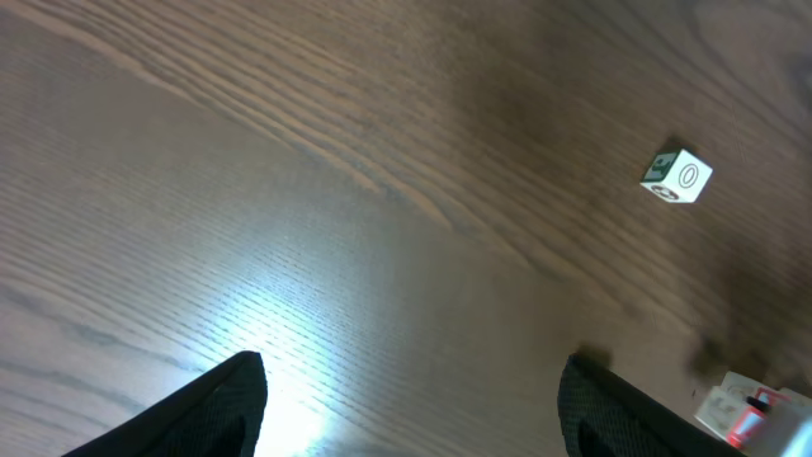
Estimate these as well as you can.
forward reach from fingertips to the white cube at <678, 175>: 8.9 inches
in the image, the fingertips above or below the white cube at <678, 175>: below
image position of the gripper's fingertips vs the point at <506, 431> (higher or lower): higher
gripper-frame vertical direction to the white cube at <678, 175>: down
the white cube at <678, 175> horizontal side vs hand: right
